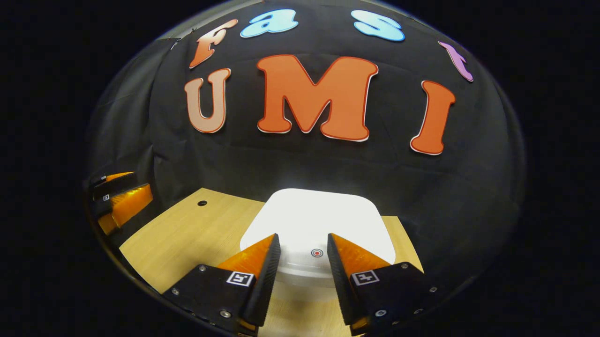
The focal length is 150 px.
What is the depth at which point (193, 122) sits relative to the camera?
0.514m

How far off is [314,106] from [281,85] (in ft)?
0.410

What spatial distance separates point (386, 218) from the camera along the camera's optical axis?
0.610 meters

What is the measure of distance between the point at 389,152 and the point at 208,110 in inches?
27.35

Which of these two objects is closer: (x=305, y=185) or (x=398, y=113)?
(x=398, y=113)

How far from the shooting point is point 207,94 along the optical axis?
16.88 inches

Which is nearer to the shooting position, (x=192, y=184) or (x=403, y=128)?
(x=403, y=128)

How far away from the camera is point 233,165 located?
0.598 metres

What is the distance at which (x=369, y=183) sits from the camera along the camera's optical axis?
1.679 feet

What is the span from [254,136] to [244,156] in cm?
11.1

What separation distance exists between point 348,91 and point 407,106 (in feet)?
0.624

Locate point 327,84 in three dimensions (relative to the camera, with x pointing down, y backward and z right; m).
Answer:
(-0.273, -0.338, 0.073)

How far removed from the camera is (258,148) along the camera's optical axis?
20.42 inches

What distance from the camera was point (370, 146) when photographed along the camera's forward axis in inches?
16.88

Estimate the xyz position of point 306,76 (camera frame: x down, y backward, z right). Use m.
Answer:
(-0.304, -0.337, 0.014)

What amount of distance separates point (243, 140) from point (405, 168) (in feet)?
1.969

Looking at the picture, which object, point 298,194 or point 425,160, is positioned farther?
point 425,160

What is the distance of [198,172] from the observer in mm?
699

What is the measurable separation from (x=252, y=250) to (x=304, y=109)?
40.6cm

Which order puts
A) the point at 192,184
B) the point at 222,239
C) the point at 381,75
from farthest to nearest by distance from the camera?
the point at 192,184
the point at 222,239
the point at 381,75

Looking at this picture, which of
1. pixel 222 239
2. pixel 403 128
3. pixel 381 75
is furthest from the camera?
pixel 222 239

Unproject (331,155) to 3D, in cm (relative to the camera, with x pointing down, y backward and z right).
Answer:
(-6.2, -46.7, 9.5)

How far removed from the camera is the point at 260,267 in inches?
3.21
